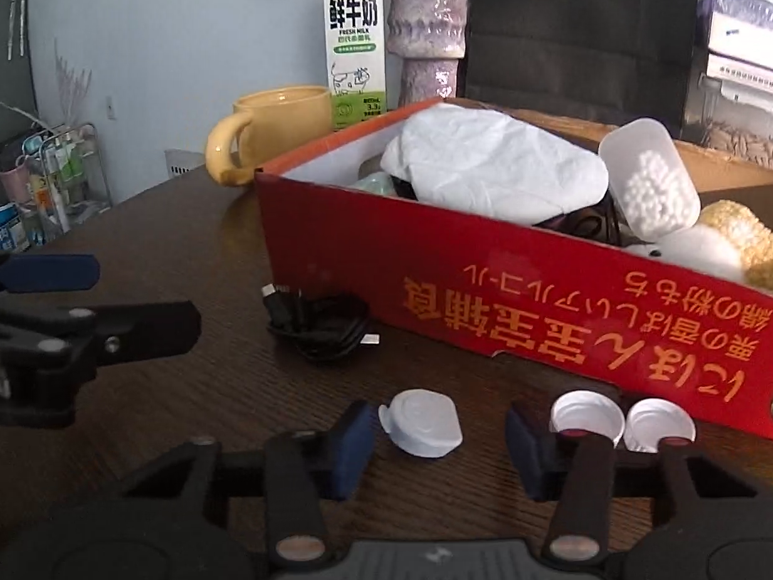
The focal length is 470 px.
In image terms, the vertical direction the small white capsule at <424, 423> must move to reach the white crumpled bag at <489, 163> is up.
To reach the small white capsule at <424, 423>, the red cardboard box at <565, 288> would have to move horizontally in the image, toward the left.
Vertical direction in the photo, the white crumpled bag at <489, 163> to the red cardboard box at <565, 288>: down.
